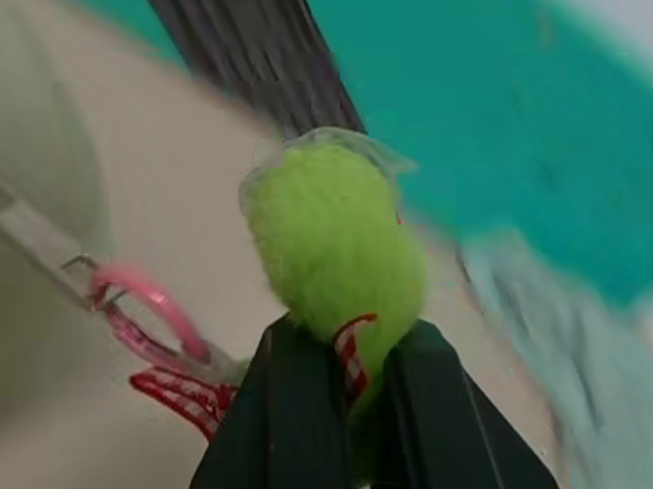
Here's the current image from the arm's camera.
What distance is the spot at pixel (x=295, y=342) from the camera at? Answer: 7.9cm.
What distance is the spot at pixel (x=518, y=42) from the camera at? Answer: 37.8cm.
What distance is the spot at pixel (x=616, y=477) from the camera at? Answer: 41.1cm.
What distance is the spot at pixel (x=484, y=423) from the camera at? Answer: 7.3cm.
